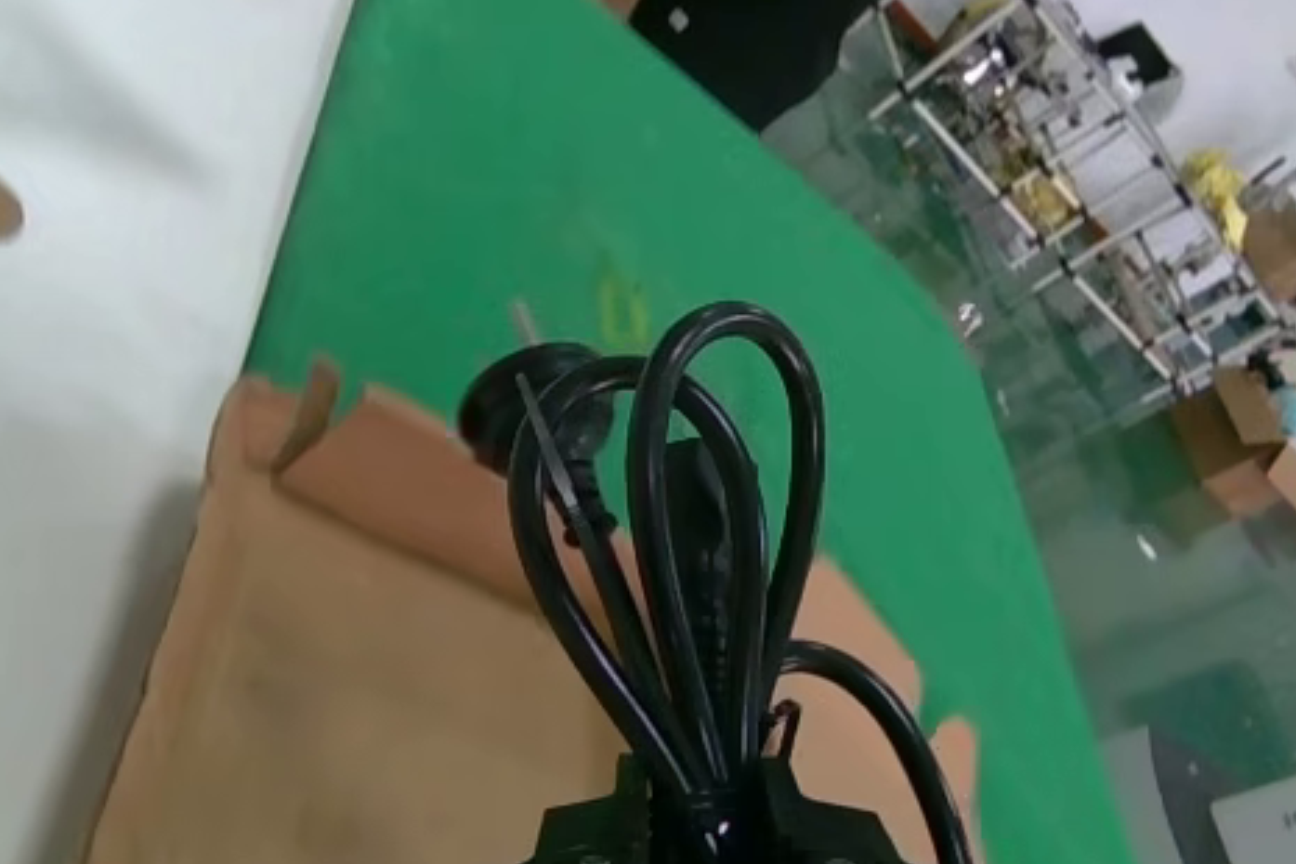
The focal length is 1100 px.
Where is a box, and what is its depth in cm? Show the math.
Pixel: (1252, 469)
Endpoints: (1200, 395), (1287, 504)
Apparent size = sqrt((1287 - 1200)**2 + (504 - 395)**2) = 139 px
Real size ~ 61.2 cm
Depth = focal length * real size / apparent size = 1100 * 61.2 / 139 = 484.3 cm
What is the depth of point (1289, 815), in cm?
205.0
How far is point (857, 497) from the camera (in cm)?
62.9
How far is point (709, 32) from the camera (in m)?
2.12
